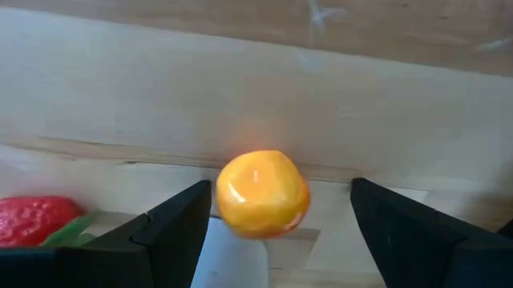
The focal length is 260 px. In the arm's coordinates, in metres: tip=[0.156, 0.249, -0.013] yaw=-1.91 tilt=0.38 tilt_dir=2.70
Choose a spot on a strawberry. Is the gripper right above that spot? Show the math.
Strawberry: at (34, 219)
Spot straight below the gripper: (286, 182)
Offset right in the image ~ -0.097 m
Offset up in the image ~ -0.001 m
Image right, in the arm's axes = (cos(yaw), sin(yaw)) = (cos(-1.91), sin(-1.91)) = (-0.333, -0.943)
Image up, in the arm's axes = (-sin(yaw), cos(yaw)) = (0.943, -0.333)
Move = offset right * image right + offset up * image up = -0.097 * (-0.333, -0.943) + (-0.001) * (0.943, -0.333) = (0.031, 0.092) m
Target = tip + move = (0.156, 0.249) + (0.031, 0.092) = (0.187, 0.341) m
Distance to move = sqrt(0.031**2 + 0.092**2) = 0.097 m
Lined up (within 0.02 m)? 0.097 >= 0.02, so no
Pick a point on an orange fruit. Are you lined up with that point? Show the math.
Orange fruit: at (262, 193)
Spot straight below the gripper: (286, 182)
Offset right in the image ~ -0.009 m
Offset up in the image ~ 0.023 m, after correcting for the viewing angle (in raw pixels, the point is below the landing spot)
Image right, in the arm's axes = (cos(yaw), sin(yaw)) = (cos(-1.91), sin(-1.91)) = (-0.333, -0.943)
Image up, in the arm's axes = (-sin(yaw), cos(yaw)) = (0.943, -0.333)
Move = offset right * image right + offset up * image up = -0.009 * (-0.333, -0.943) + 0.023 * (0.943, -0.333) = (0.025, 0.001) m
Target = tip + move = (0.156, 0.249) + (0.025, 0.001) = (0.181, 0.250) m
Distance to move = sqrt(0.025**2 + 0.001**2) = 0.025 m
Lined up (within 0.02 m)? 0.025 >= 0.02, so no
